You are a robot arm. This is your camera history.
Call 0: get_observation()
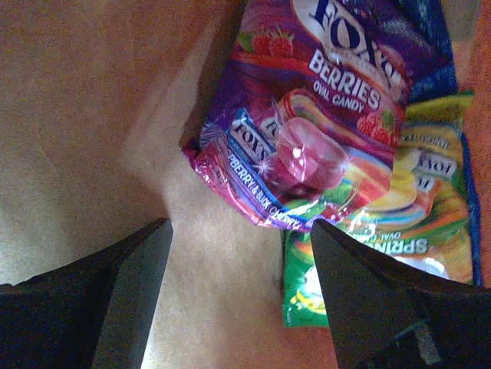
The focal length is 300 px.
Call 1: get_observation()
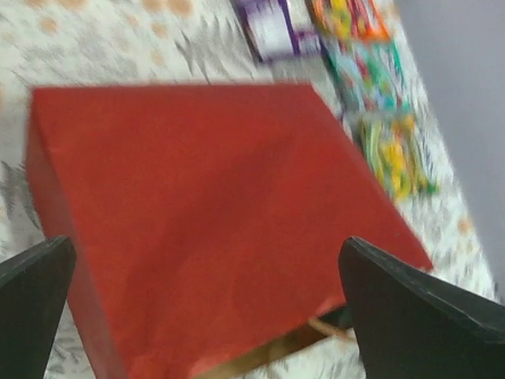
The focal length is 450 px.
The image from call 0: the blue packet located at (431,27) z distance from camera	18.5 centimeters.
